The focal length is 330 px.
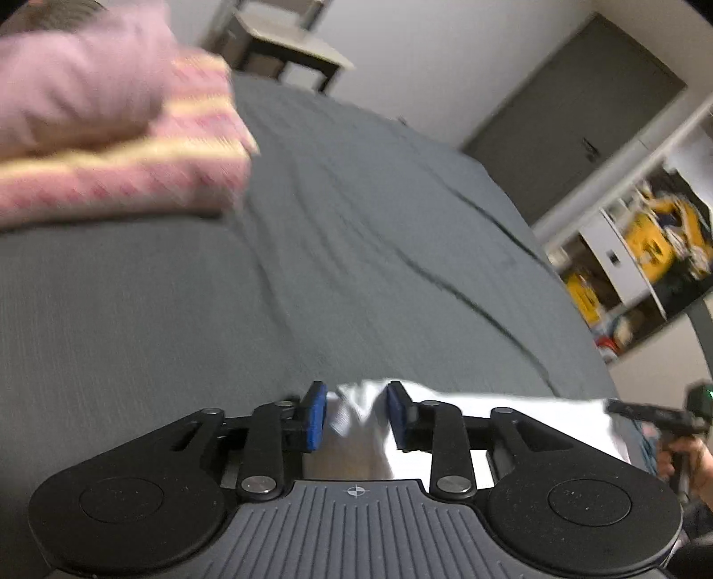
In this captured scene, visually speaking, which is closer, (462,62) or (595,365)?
(595,365)

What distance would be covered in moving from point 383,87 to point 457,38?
0.59 metres

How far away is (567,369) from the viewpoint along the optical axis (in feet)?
1.24

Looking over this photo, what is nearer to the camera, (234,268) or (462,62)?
(234,268)

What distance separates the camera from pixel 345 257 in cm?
22.4

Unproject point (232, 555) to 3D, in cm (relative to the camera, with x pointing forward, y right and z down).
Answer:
(4.4, -2.2, 4.3)

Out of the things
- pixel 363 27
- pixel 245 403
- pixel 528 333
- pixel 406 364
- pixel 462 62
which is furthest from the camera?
pixel 462 62

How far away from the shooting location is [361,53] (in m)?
1.37

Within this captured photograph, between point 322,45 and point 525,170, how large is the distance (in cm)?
187.3

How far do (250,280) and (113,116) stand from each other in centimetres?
12.7

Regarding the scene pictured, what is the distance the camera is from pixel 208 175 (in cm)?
16.2

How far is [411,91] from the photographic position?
1747 mm

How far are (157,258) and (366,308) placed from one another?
12.7cm

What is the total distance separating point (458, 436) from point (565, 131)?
2.75m

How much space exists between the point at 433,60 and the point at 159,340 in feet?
7.13

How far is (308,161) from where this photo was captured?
0.27 meters

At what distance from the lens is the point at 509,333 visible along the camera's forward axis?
313mm

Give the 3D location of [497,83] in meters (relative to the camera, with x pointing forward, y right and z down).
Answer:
(1.906, 1.077, -1.726)

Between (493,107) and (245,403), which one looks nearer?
(245,403)

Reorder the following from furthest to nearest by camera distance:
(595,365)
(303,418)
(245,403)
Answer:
(595,365) > (245,403) > (303,418)

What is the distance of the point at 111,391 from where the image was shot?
10.6 centimetres

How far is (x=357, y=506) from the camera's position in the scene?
0.185ft

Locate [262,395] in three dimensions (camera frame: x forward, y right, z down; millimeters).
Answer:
(143, -42, 37)
